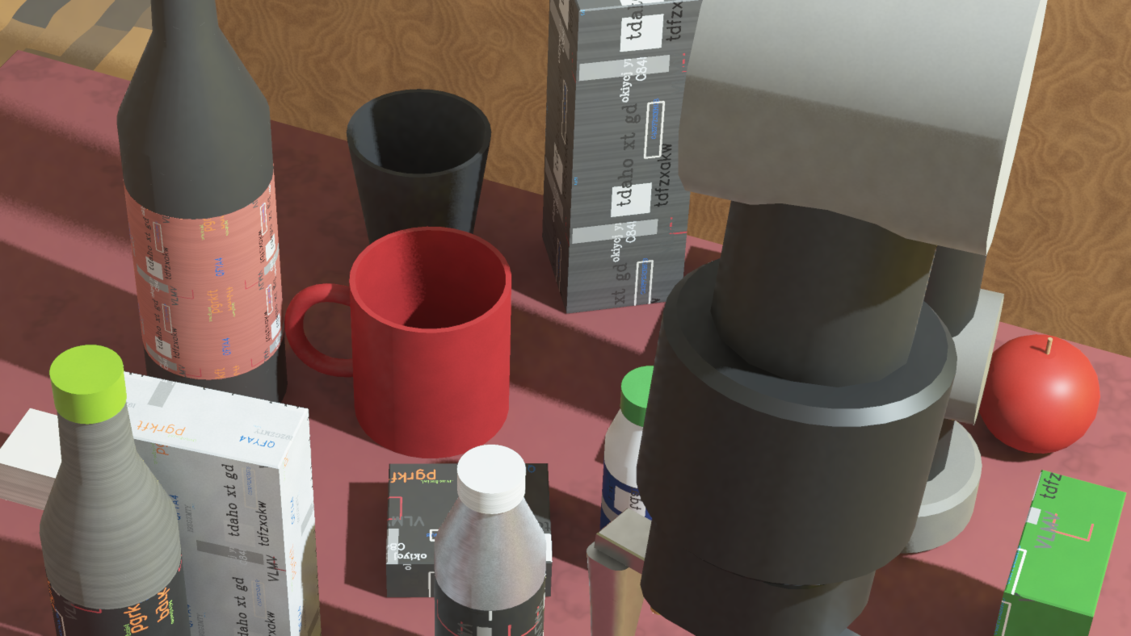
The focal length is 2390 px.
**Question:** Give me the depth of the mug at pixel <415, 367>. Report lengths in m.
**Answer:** It's roughly 1.24 m from the lens.

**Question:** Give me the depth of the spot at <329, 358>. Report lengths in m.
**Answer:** It's roughly 1.30 m from the lens.

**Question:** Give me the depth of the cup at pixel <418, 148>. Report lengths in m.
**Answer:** It's roughly 1.39 m from the lens.

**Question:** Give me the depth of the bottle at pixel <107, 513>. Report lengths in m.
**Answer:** It's roughly 1.02 m from the lens.

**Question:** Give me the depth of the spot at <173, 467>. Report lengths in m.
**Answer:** It's roughly 1.07 m from the lens.

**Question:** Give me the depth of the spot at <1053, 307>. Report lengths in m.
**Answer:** It's roughly 1.70 m from the lens.

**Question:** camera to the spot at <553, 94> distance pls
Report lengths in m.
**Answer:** Approximately 1.33 m.

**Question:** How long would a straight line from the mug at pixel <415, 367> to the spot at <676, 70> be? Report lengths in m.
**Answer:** 0.21 m or so.

